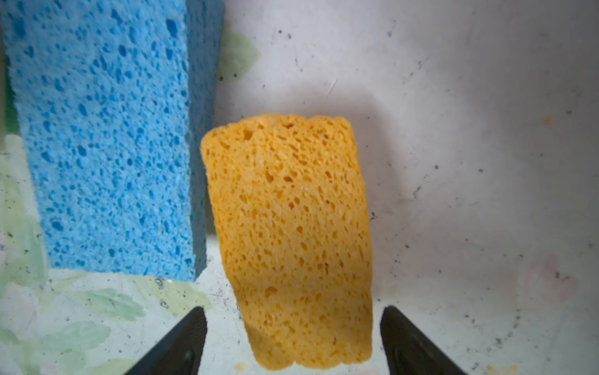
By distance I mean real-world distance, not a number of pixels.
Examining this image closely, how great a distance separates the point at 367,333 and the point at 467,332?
81 mm

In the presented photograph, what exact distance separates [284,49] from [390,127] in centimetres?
6.5

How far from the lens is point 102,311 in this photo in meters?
0.14

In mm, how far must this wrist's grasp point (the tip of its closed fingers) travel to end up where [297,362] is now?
28

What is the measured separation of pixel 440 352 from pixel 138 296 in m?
0.17

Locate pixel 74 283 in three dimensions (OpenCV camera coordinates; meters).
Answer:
(-0.148, 0.053, 0.142)

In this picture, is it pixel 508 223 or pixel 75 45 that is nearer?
pixel 75 45

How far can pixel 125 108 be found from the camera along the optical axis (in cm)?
8.6

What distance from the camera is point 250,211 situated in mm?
88

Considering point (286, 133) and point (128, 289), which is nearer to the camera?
point (286, 133)

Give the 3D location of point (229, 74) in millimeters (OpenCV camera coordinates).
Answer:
(-33, -60, 108)

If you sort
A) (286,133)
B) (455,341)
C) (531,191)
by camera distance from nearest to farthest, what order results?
(286,133), (531,191), (455,341)

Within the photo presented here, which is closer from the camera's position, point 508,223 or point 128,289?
point 508,223

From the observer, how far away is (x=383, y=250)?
12.4 cm

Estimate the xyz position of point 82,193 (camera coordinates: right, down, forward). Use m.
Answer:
(-0.095, -0.002, 0.095)

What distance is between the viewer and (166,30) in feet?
0.26

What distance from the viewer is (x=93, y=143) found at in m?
0.09

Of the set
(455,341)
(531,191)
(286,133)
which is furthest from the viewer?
(455,341)

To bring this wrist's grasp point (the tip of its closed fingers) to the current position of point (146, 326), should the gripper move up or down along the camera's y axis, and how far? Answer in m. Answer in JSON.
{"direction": "down", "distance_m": 0.033}

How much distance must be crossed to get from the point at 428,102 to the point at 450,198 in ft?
0.16

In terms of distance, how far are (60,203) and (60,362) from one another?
148 mm

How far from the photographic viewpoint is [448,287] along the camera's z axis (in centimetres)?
12.7

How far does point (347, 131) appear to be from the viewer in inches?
3.20

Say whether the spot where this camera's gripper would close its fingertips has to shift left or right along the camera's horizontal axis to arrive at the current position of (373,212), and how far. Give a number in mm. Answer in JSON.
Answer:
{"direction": "right", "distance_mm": 46}

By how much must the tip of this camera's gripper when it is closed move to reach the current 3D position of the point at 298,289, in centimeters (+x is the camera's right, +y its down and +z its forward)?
(0.3, -1.1, 0.3)

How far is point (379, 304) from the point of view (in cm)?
13.2

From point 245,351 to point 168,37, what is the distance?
170 mm
